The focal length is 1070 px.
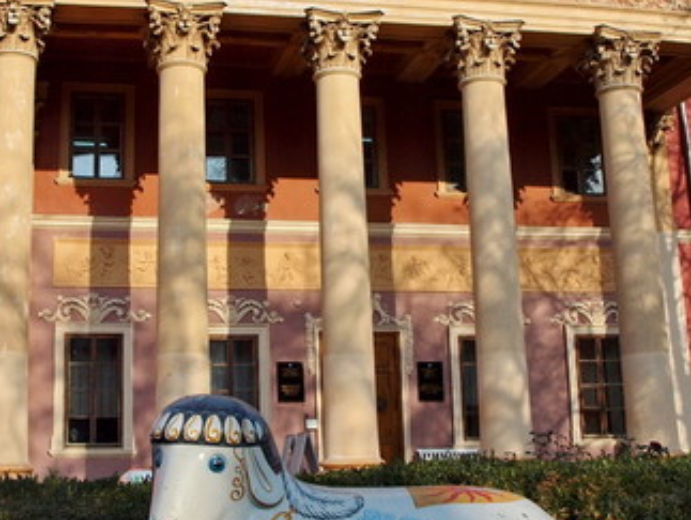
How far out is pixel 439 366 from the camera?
21.6 m

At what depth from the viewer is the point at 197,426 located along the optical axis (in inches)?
193

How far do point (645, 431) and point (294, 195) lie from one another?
7961 millimetres

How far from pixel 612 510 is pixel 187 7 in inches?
501

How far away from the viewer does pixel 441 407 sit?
2145cm

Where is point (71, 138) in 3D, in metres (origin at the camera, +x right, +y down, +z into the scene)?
(-5.41, -2.41, 20.79)

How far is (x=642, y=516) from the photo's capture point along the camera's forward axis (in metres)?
7.47

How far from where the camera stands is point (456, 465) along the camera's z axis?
35.4 feet

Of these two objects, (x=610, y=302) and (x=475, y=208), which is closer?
(x=475, y=208)

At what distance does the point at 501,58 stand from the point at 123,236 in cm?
784

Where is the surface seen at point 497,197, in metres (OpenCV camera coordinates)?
(2.61, -1.07, 18.60)

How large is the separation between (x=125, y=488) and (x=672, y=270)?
1719cm

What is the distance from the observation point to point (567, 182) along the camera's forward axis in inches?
925

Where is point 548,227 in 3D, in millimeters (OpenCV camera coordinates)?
(4278, -683, 22852)

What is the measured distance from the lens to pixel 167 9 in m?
17.7

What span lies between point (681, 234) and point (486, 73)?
7295 mm

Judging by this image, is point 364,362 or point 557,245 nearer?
point 364,362

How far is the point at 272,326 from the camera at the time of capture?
68.4 ft

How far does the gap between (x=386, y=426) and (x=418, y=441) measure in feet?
2.26

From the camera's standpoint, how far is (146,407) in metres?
19.9
